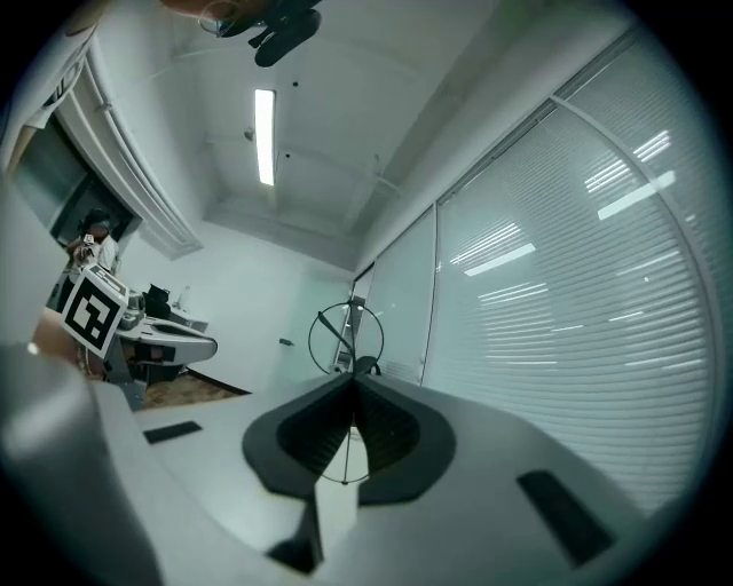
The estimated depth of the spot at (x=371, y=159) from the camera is 203.5cm.
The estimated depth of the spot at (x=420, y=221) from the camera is 148.6cm.
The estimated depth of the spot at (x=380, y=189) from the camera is 235.6cm.
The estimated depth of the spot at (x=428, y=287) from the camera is 108.1cm.
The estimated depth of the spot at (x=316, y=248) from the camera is 325.7cm.
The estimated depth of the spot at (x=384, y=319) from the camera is 152.6cm.
